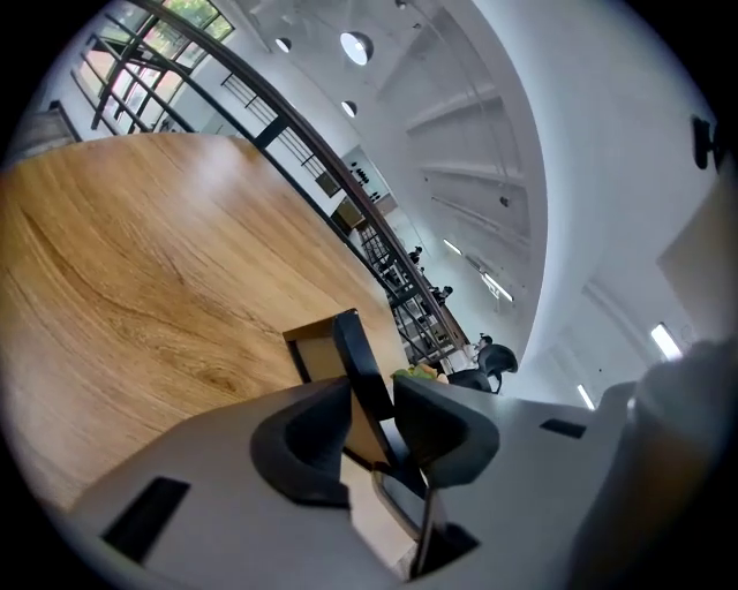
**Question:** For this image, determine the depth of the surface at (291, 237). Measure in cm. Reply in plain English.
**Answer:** Roughly 40.3 centimetres.

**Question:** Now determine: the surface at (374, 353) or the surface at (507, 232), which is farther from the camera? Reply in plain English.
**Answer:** The surface at (507, 232) is the more distant one.

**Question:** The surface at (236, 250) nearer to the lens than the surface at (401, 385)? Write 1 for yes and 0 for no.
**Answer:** 0

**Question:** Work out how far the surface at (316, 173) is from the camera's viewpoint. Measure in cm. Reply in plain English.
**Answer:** 451.8 centimetres or so.

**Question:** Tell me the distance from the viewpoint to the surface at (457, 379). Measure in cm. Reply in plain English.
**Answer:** Approximately 60.2 centimetres.

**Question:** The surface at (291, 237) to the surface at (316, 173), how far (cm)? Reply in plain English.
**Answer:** roughly 557.6 centimetres

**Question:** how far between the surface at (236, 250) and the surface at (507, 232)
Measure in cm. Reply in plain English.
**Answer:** That's roughly 470.1 centimetres.

